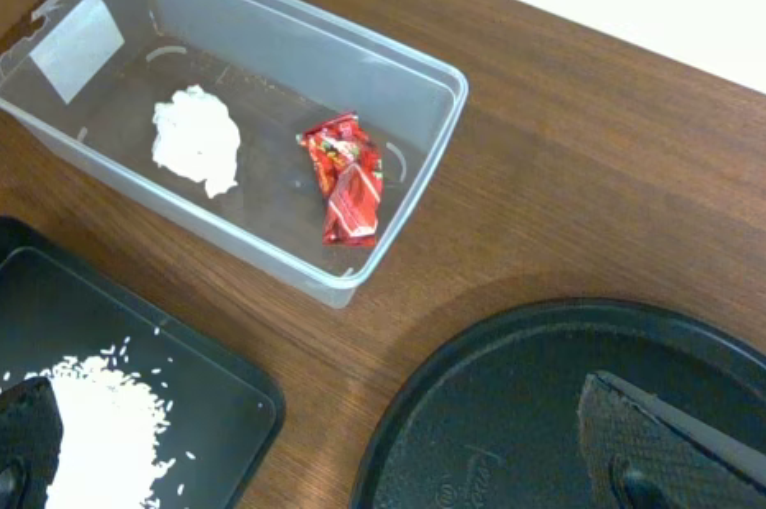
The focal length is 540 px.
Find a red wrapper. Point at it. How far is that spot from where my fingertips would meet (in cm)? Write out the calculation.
Where the fingertips would meet: pixel (319, 403), depth ≈ 9.5 cm
Red wrapper: pixel (342, 150), depth ≈ 42.8 cm
Forward = object depth - fingertip depth = 42.8 - 9.5 = 33.3 cm
Right of the fingertips ≈ 1.5 cm
Down from the fingertips ≈ -8.5 cm
Distance = √(forward² + right² + down²) = √(33.3² + 1.5² + (-8.5)²) = 34.4 cm
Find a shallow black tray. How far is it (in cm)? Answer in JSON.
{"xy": [13, 306], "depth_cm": 40.1}
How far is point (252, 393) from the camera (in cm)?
37.6
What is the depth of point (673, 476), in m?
0.07
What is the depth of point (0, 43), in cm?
52.0
